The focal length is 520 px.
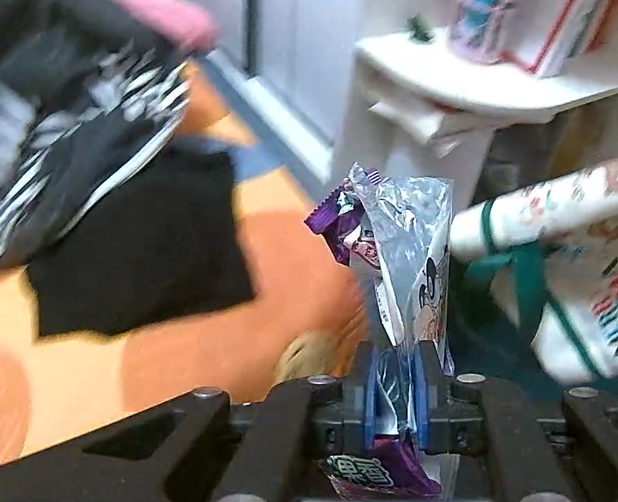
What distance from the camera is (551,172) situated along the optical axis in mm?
986

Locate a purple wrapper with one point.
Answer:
[338,219]

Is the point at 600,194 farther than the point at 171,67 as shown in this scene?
No

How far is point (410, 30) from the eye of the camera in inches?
32.40

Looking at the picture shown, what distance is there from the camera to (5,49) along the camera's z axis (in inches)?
18.23

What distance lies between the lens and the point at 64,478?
0.218 feet

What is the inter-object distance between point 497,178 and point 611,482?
1038mm

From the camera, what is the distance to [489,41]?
0.740 metres

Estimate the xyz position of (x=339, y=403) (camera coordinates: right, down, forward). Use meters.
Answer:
(0.006, 0.031, 0.103)

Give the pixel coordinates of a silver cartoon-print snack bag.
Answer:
[411,254]

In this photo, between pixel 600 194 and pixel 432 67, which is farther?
pixel 432 67

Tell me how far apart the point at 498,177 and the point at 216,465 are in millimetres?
1038

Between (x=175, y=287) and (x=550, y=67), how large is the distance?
0.684 m

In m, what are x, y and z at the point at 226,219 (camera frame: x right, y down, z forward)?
(-0.084, -0.031, 0.518)

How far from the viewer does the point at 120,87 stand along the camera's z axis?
54.1cm

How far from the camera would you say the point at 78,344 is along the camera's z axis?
1.447 feet

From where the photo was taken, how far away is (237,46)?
1.303 metres

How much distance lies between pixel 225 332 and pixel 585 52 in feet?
2.844

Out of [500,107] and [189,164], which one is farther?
[500,107]
